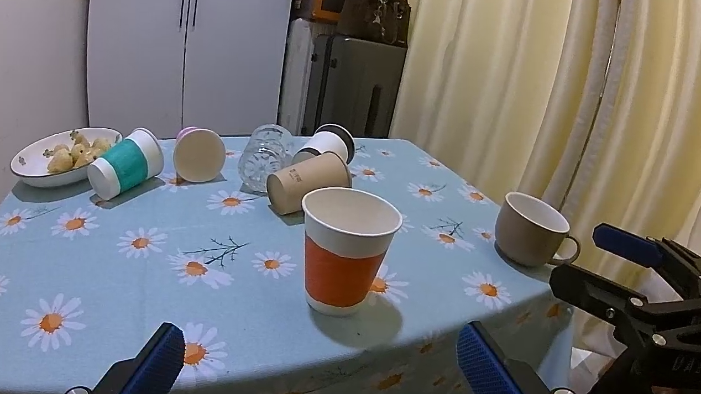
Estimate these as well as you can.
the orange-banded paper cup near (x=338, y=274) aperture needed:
62 mm
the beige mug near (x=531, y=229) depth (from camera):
356 mm
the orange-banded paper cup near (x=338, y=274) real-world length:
105 mm
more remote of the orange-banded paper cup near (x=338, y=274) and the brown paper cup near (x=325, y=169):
the brown paper cup
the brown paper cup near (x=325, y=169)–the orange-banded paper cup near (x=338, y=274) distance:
183 mm
